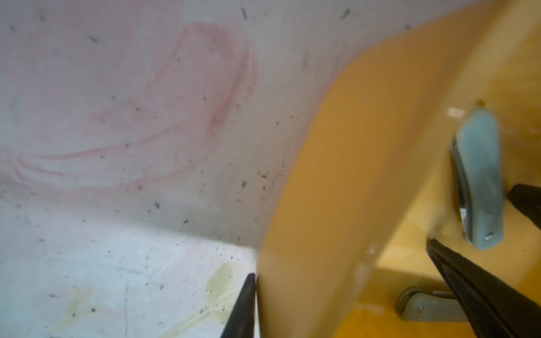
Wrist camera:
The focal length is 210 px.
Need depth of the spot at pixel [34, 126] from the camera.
7.4 cm.
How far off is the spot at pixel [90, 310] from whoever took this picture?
10.2 cm.
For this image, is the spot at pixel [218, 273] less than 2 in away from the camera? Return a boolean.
False
